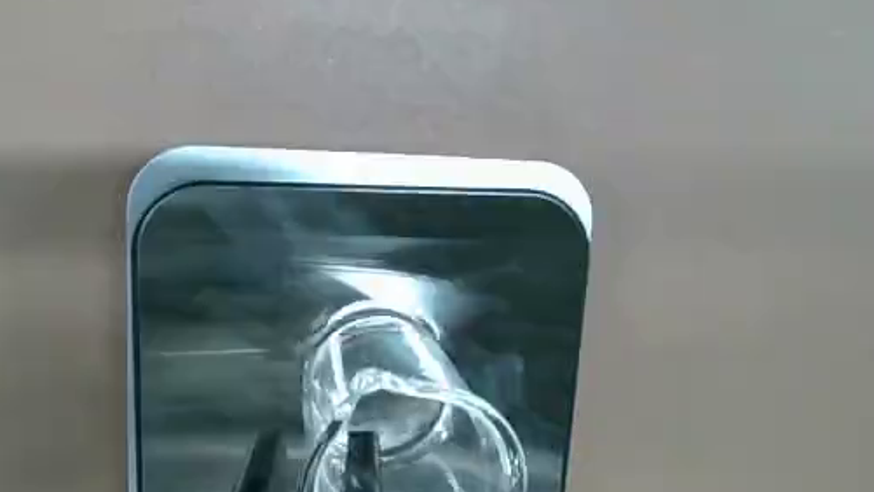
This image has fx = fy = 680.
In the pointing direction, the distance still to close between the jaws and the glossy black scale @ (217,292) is five centimetres.
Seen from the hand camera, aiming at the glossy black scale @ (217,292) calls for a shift up.
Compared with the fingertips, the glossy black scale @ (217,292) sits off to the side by three centimetres to the left.
